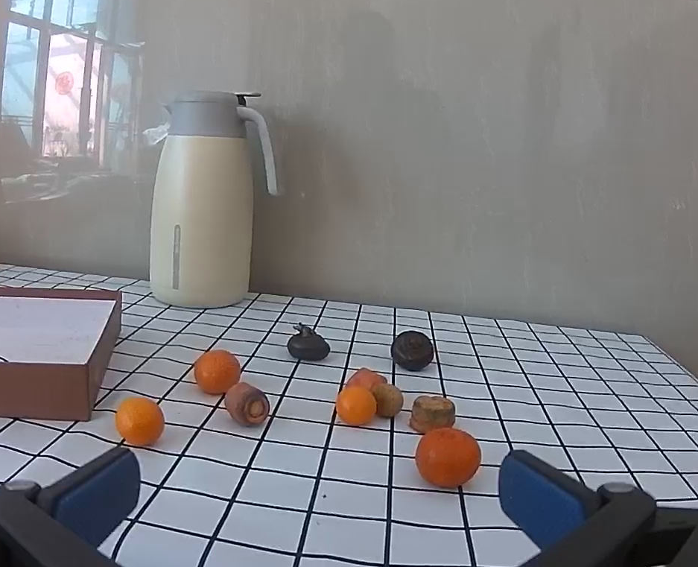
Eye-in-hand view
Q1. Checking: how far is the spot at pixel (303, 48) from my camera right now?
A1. ~745 mm

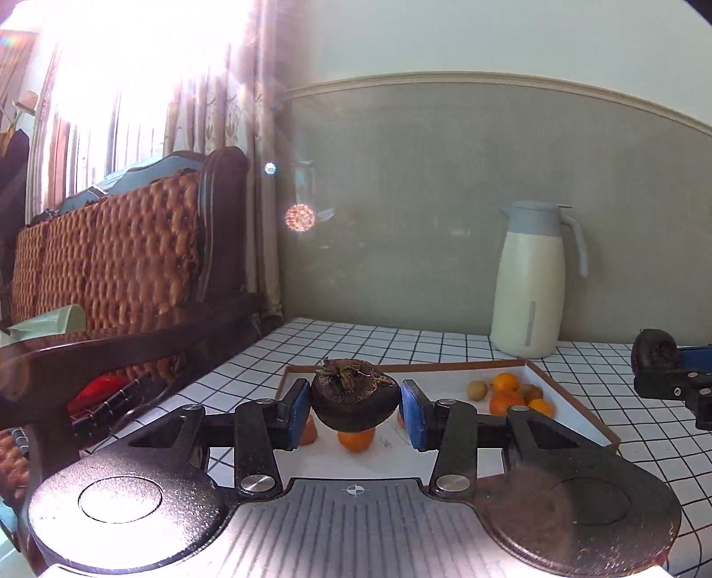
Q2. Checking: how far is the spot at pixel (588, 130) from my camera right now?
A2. ~511 mm

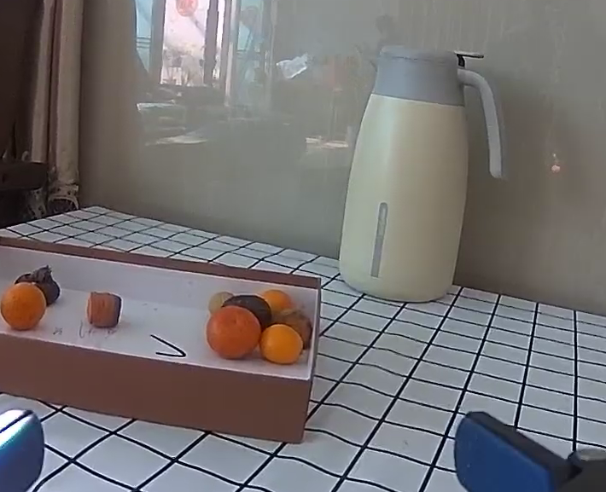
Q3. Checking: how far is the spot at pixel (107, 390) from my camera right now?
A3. ~399 mm

